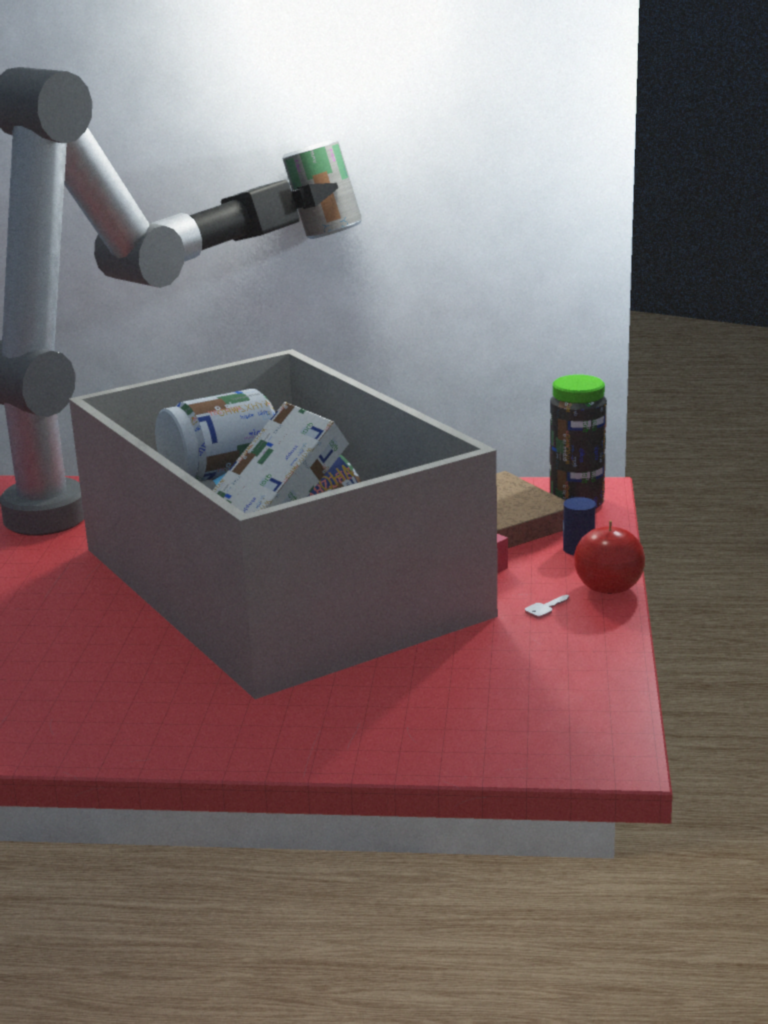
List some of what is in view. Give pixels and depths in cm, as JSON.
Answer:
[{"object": "can", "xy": [318, 171], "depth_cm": 188.4}, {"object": "key", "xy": [545, 608], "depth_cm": 145.4}]

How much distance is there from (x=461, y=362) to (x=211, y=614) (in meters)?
0.79

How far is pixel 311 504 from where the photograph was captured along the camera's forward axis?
1.29m

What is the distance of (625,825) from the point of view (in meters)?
2.42

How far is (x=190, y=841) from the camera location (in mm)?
2410

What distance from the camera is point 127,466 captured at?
1.46 metres

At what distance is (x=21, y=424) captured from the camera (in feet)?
5.34

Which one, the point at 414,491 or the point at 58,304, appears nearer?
the point at 414,491

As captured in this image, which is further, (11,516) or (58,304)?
(58,304)

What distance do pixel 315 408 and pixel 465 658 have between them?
1.277 ft

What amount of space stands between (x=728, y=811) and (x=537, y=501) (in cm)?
102.4

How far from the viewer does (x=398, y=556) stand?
1.36m

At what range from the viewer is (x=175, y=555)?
4.610ft

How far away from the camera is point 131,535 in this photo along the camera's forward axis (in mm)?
1495

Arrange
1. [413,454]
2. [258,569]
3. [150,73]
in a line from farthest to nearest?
[150,73], [413,454], [258,569]

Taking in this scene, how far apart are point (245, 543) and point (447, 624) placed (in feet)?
0.80

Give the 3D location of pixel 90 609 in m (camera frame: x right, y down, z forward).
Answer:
(-0.287, 0.095, 1.495)

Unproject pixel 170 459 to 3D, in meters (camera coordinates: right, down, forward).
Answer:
(-0.205, -0.051, 1.470)
